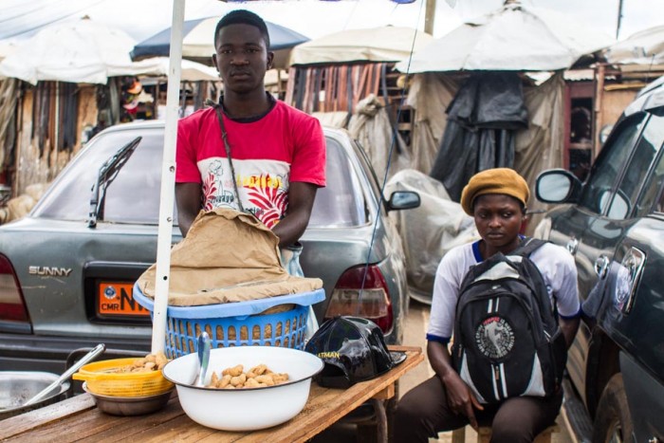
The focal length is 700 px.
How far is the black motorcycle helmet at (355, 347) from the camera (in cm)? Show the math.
Edges: (319, 384), (403, 353)
Actual size ≈ 29.1 cm
Size in pixels = √((403 - 319)² + (384 - 353)²) = 90 px
Depth = focal length × actual size / size in pixels = 700 × 29.1 / 90 = 226.3 cm
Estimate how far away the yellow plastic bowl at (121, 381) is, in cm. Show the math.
Edges: (73, 379), (168, 379)
Actual size ≈ 25.8 cm
Size in pixels = 168 - 73 = 95 px
Depth = focal length × actual size / size in pixels = 700 × 25.8 / 95 = 190.1 cm
